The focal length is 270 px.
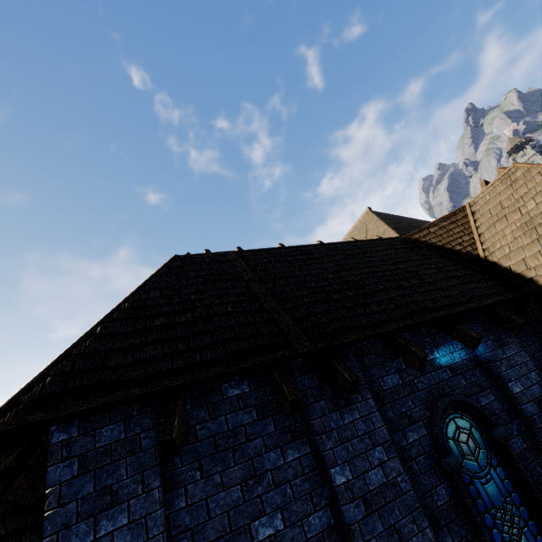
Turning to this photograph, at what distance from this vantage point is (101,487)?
106 inches

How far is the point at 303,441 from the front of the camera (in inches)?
142

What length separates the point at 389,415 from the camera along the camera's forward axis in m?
4.13

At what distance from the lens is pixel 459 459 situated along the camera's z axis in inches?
161

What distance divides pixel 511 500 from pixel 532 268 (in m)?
4.43

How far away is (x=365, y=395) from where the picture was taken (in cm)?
398

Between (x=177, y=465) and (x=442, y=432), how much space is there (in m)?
3.95

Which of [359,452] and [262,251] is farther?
[262,251]

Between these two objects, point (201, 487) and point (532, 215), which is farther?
point (532, 215)

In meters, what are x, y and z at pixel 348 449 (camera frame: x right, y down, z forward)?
(1.01, 2.31, 3.52)

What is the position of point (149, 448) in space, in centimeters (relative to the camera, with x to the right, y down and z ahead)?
(-133, 194, 296)

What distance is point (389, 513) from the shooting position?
128 inches

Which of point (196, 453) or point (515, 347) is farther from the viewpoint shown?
point (515, 347)

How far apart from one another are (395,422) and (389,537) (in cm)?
135

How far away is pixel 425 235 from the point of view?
8750 millimetres

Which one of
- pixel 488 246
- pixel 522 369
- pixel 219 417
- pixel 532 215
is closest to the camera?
pixel 219 417

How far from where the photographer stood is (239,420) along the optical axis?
11.6 feet

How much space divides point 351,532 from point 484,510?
2.25m

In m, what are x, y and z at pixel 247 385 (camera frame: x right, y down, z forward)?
(-0.33, 1.60, 3.79)

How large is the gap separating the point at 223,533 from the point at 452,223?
9.36m

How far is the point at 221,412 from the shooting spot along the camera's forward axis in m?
3.52

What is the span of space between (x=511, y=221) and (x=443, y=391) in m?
5.00

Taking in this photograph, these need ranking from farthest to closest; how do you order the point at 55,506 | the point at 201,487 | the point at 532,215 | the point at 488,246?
1. the point at 488,246
2. the point at 532,215
3. the point at 201,487
4. the point at 55,506
